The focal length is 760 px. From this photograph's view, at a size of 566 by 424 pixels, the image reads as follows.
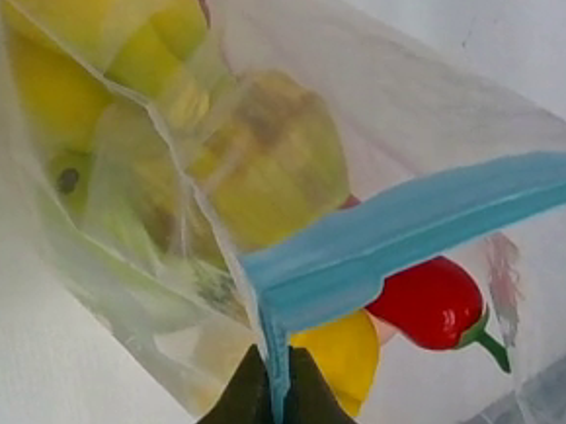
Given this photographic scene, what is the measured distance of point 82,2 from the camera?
0.814 ft

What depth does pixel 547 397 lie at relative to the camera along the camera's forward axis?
2.277 feet

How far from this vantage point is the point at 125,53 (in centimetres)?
25.0

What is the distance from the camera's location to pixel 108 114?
26.7cm

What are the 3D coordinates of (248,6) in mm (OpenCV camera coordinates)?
(-17, -104, 396)

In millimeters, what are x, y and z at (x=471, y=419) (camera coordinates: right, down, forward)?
(153, 168, 606)

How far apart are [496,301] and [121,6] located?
44.2cm

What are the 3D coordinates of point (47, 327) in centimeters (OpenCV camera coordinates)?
(-10.7, 5.3, 34.5)

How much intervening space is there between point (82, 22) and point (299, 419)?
0.601 feet

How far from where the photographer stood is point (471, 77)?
1.759 ft

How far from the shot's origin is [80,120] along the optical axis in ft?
0.90

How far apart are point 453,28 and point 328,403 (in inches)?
18.10

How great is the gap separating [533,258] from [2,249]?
1.514 ft

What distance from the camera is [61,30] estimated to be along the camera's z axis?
0.816 feet

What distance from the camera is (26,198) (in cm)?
33.2

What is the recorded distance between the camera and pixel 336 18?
444 mm
